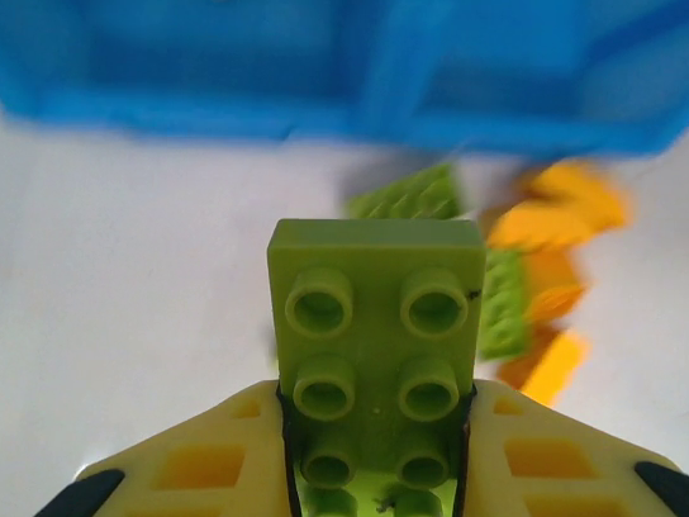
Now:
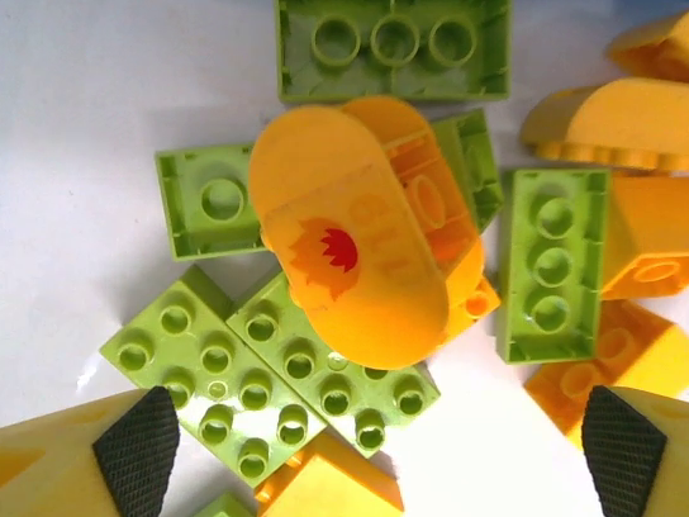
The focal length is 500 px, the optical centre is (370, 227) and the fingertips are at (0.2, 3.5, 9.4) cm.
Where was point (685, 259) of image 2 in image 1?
[566, 293]
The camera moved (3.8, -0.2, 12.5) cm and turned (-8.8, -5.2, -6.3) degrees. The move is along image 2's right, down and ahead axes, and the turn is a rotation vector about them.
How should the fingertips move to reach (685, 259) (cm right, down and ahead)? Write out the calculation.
Match in image 1: (566, 293)
Lens distortion: small
With the camera's turn undone = (566, 293) rotated by (8.8, 5.2, 6.3) degrees = (613, 241)
Shift in x = 613 - 685 = -72 px
Pixels from centre = 613 - 370 = 243 px
Depth = (focal length * move right - pixels from centre * move ahead) / shift = (500 * 3.8 - 243 * 12.5) / (-72) = (1900 - 3037.5) / (-72) = -1137.5 / (-72) = 15.8 cm
Right of the camera = (x - centre x) * depth / focal length = (685 - 370) * 15.8 / 500 = 10.0 cm
Down from the camera = (y - centre y) * depth / focal length = (259 - 227) * 15.8 / 500 = 1.0 cm
From the fingertips = (right, down, depth) - fingertips = (10.0, 1.0, 15.8) - (0.2, 3.5, 9.4) = (9.8, -2.5, 6.4) cm
Between the fingers? no
